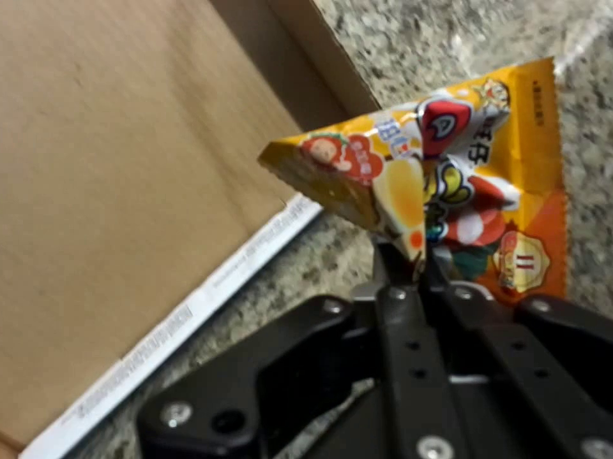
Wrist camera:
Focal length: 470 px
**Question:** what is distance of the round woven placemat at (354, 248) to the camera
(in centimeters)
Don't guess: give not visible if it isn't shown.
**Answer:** not visible

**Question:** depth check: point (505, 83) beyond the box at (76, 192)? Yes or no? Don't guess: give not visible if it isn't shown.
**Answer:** no

